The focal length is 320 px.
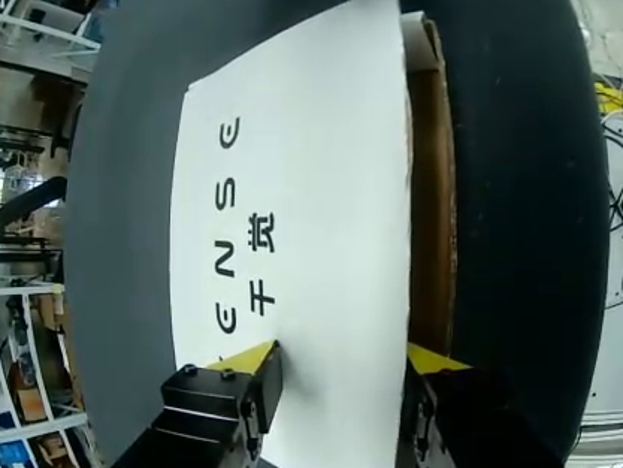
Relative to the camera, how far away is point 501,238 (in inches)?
4.63

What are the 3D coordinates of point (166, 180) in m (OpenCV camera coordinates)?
(-0.127, -0.047, 0.253)

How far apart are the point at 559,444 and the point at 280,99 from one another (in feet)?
0.692

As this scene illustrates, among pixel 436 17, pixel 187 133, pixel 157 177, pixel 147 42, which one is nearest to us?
pixel 436 17

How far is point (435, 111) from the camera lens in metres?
0.113

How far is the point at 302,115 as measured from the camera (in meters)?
0.113

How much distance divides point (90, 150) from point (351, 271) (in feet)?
1.598

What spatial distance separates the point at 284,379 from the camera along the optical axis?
117mm

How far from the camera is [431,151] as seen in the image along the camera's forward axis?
0.114m

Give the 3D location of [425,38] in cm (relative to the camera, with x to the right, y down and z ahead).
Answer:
(4.2, -7.6, 9.9)

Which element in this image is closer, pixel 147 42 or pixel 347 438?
pixel 347 438

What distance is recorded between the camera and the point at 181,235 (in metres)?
0.166

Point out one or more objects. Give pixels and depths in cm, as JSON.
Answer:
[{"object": "box", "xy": [295, 207], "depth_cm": 11.5}]

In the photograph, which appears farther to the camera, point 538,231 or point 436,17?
point 436,17

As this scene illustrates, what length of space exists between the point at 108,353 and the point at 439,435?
1.413 ft

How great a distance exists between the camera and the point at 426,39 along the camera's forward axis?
99 millimetres

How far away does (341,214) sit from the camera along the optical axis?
0.102 meters

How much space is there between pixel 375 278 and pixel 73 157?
0.610 m
